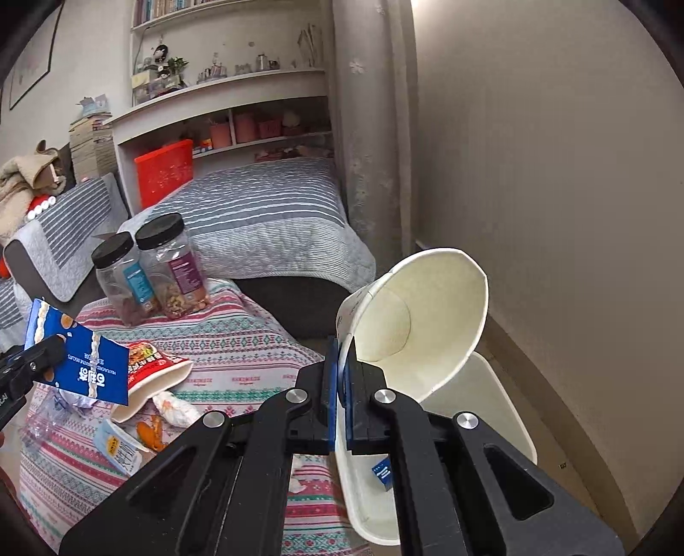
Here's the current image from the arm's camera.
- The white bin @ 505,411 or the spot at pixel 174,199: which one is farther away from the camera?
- The spot at pixel 174,199
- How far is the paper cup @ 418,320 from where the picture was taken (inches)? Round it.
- 6 inches
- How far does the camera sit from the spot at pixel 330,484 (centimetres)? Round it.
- 22 centimetres
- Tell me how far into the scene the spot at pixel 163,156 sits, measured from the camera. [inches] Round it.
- 25 inches
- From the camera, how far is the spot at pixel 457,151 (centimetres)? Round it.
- 61 centimetres
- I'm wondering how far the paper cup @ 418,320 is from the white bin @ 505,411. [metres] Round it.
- 0.24 metres
